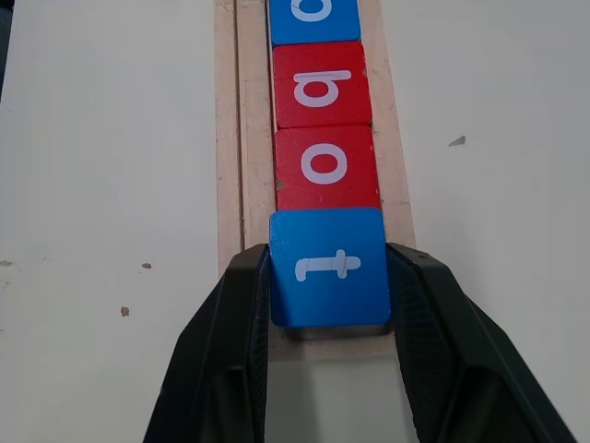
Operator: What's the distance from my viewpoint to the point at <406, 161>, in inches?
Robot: 5.0 inches
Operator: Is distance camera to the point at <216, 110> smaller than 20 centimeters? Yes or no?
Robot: yes
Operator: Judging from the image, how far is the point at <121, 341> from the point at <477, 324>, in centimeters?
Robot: 10.4 centimeters
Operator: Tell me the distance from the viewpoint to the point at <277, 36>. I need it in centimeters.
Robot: 12.4 centimeters
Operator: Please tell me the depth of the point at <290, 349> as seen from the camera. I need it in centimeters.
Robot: 11.0 centimeters
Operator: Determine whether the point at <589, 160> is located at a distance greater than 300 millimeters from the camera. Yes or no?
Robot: no
